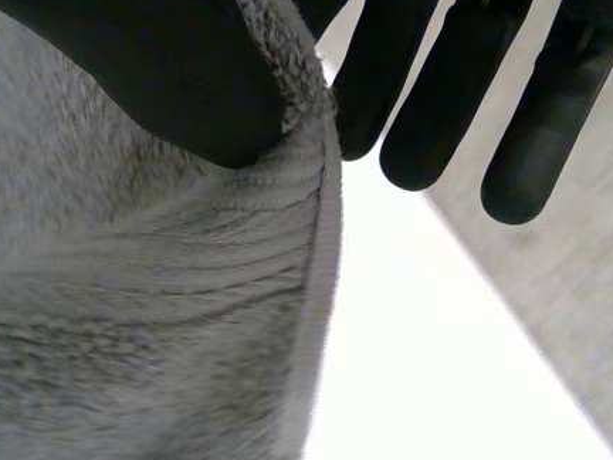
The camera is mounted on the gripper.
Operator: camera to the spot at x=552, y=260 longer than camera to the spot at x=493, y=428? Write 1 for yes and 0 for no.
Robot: 1
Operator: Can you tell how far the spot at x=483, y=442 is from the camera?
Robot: about 19.0 inches
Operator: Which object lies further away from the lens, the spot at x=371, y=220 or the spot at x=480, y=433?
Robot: the spot at x=371, y=220
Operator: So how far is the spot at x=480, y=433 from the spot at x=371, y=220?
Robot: about 9.0 inches
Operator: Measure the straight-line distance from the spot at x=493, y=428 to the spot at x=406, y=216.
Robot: about 9.9 inches
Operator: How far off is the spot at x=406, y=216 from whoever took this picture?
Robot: about 25.8 inches
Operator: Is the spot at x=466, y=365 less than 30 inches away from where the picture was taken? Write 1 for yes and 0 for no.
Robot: 1
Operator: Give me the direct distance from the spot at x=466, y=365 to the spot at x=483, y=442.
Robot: about 3.1 inches
